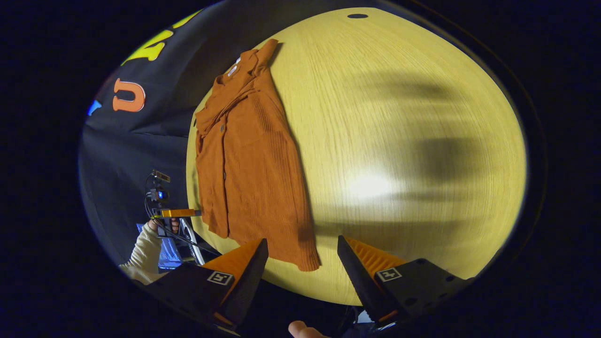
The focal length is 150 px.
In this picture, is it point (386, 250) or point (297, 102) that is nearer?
point (386, 250)

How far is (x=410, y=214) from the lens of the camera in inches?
4.33

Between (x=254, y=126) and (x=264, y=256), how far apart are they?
229 mm

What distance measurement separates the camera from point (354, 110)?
5.89 inches

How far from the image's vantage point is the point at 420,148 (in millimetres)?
107

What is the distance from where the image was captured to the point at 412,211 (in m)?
0.109

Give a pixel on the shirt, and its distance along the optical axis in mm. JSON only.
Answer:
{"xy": [253, 159], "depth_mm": 243}

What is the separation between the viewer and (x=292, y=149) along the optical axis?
190 millimetres

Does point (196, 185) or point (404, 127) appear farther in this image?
point (196, 185)

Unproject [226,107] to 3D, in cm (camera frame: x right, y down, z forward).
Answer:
(-18.0, -17.7, 30.0)

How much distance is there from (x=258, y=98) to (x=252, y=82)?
4.9cm

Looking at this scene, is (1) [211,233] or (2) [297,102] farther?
(1) [211,233]

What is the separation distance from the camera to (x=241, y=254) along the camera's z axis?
0.102 m

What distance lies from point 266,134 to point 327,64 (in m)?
0.158

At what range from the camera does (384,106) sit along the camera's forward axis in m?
0.127

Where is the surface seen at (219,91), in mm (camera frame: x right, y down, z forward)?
(-276, -312, 388)

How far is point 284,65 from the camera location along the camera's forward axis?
0.747ft

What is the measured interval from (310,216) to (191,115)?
0.986 metres
